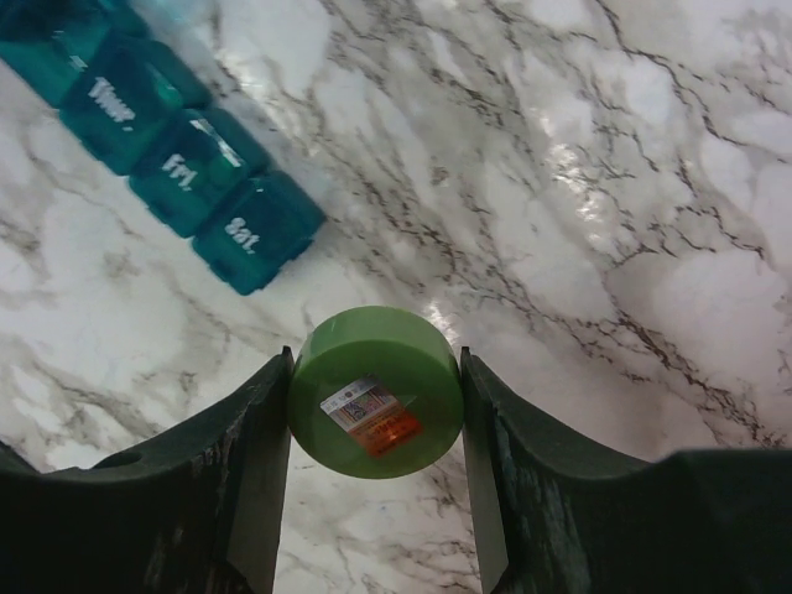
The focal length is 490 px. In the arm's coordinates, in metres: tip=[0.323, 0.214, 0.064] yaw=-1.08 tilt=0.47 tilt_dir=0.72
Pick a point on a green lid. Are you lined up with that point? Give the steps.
Green lid: pixel (375, 392)
Where the gripper would land: (379, 363)
Offset right in the image ≈ 0.003 m
Offset up in the image ≈ 0.006 m, after correcting for the viewing angle (in raw pixels, the point is below the landing spot)
Image right, in the arm's axes = (cos(yaw), sin(yaw)) = (cos(-1.08), sin(-1.08)) = (0.471, -0.882)
Image up, in the arm's axes = (-sin(yaw), cos(yaw)) = (0.882, 0.471)
Move = offset right · image right + offset up · image up = 0.003 · (0.471, -0.882) + 0.006 · (0.882, 0.471) = (0.007, 0.000) m
Target = tip + move = (0.323, 0.214) + (0.007, 0.000) = (0.330, 0.214) m
Distance to move = √(0.007² + 0.000²) = 0.007 m
Lined up (within 0.02 m)? 0.007 < 0.02, so yes
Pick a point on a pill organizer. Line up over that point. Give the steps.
Pill organizer: pixel (121, 92)
Where the gripper would land: (379, 363)
Offset right in the image ≈ -0.084 m
Offset up in the image ≈ 0.078 m
Image right, in the arm's axes = (cos(yaw), sin(yaw)) = (cos(-1.08), sin(-1.08)) = (0.471, -0.882)
Image up, in the arm's axes = (-sin(yaw), cos(yaw)) = (0.882, 0.471)
Move = offset right · image right + offset up · image up = -0.084 · (0.471, -0.882) + 0.078 · (0.882, 0.471) = (0.029, 0.111) m
Target = tip + move = (0.323, 0.214) + (0.029, 0.111) = (0.352, 0.325) m
Distance to move = √(0.029² + 0.111²) = 0.115 m
Already lined up (within 0.02 m)? 0.115 ≥ 0.02, so no
